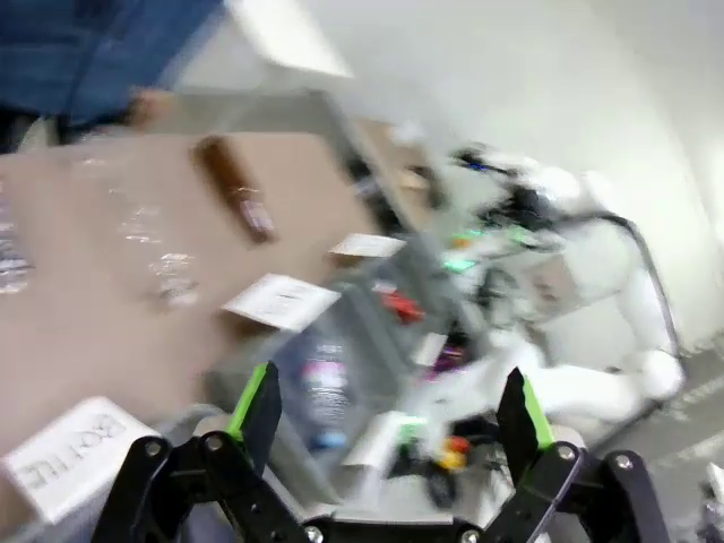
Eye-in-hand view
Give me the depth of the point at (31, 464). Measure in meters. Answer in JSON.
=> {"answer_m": 0.254}
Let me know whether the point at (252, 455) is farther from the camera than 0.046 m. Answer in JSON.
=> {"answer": true}
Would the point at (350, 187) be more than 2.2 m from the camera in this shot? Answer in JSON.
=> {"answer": false}
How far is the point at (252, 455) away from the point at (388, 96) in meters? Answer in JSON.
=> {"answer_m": 3.478}
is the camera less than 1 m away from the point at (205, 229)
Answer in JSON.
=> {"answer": true}
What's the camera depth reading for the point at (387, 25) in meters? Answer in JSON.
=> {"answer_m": 2.887}
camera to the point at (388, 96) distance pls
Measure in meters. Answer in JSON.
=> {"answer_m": 3.187}
